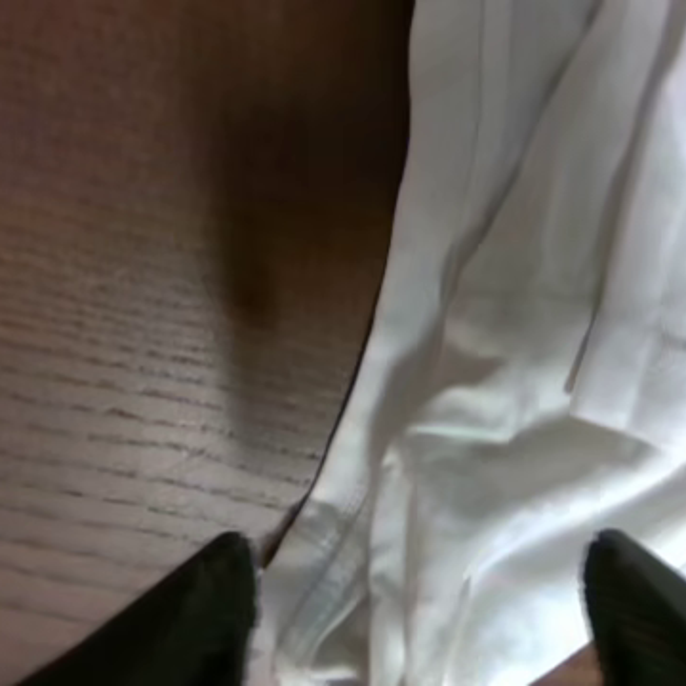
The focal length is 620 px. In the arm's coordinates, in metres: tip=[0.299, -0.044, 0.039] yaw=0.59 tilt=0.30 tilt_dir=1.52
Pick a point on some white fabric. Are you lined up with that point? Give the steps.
White fabric: pixel (475, 483)
Going straight down, the gripper lands at: (382, 455)
Error right in the picture ~ 0.021 m
Error up in the picture ~ -0.005 m
Picture right, in the arm's axes = (cos(yaw), sin(yaw)) = (cos(0.59), sin(0.59)) = (0.831, 0.556)
Picture up, in the arm's axes = (-sin(yaw), cos(yaw)) = (-0.556, 0.831)
Move = error right * picture right + error up * picture up = 0.021 * (0.831, 0.556) + (-0.005) * (-0.556, 0.831) = (0.020, 0.008) m
New position = tip + move = (0.299, -0.044) + (0.020, 0.008) = (0.319, -0.036) m
Distance to move = sqrt(0.020**2 + 0.008**2) = 0.022 m
Lined up (within 0.02 m)? 0.022 >= 0.02, so no
